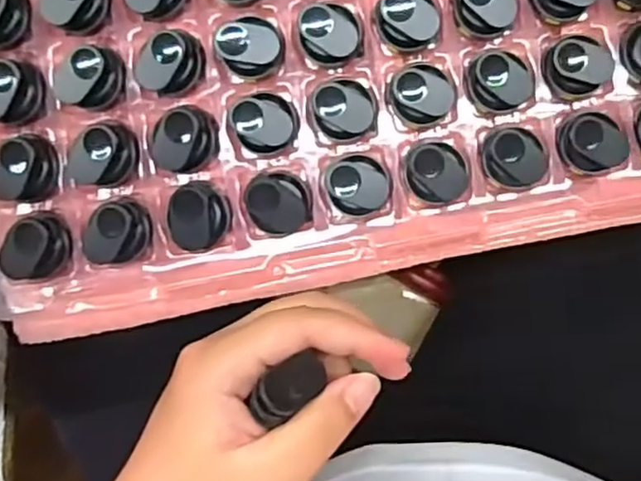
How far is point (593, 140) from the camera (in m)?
0.290
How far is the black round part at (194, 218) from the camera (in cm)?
29.2
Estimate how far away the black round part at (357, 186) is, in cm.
29.3
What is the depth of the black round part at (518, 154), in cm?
29.6
